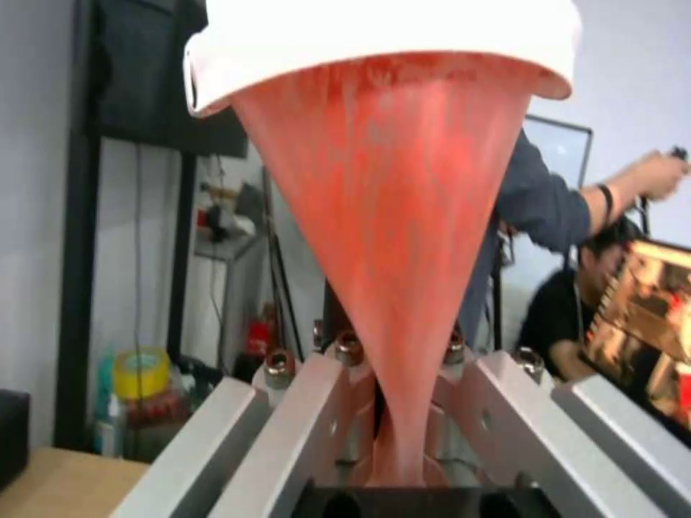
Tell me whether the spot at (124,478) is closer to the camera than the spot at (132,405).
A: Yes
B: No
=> A
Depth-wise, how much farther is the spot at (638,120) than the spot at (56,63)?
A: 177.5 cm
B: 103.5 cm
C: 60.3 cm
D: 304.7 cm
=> A
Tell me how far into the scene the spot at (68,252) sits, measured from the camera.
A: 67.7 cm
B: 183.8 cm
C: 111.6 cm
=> A
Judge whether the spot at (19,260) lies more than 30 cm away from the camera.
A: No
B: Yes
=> B
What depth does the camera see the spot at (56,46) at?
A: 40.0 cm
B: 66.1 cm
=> B
